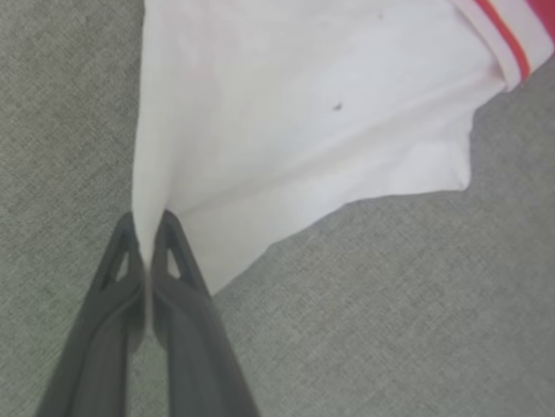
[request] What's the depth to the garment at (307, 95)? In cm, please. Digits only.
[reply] 15.4
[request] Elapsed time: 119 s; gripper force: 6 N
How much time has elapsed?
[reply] 119 seconds
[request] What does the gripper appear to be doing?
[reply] It seems to be gripping and handling a piece of white fabric.
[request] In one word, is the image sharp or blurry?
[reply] Blurry
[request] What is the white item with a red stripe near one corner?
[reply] It is a piece of white cloth, likely a garment.
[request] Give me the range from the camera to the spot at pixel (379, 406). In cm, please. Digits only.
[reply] 17.8
